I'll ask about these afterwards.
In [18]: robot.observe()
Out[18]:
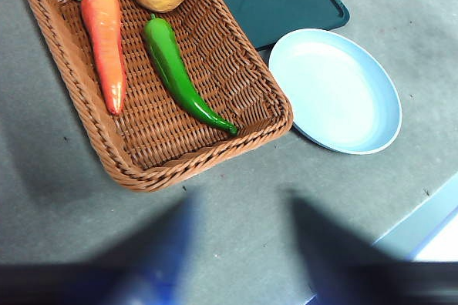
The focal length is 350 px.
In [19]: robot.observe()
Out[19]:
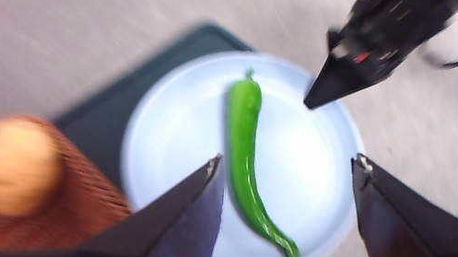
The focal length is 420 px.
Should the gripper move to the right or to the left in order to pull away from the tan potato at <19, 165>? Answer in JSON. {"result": "right"}
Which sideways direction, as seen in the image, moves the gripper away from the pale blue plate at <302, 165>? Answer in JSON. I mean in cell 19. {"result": "left"}
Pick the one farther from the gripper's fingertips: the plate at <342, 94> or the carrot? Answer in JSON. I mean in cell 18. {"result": "plate"}
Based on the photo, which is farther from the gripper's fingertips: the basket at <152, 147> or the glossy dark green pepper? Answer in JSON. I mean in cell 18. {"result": "glossy dark green pepper"}
